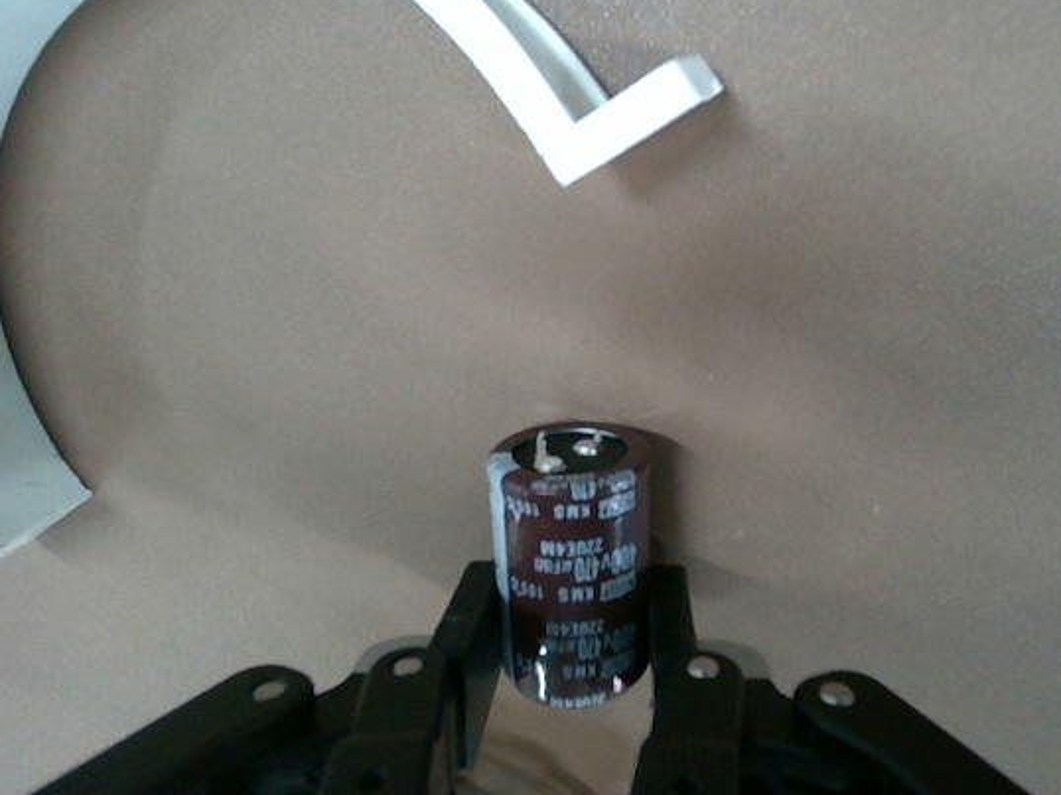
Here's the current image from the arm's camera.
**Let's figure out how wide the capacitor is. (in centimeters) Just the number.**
2.8

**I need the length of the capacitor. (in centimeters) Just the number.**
5.2

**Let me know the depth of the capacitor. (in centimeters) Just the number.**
13.0

